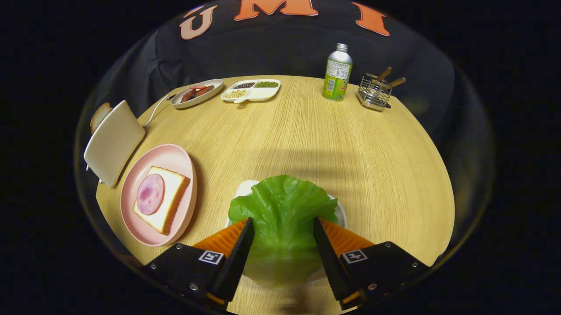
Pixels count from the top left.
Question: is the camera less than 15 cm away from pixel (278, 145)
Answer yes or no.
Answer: No

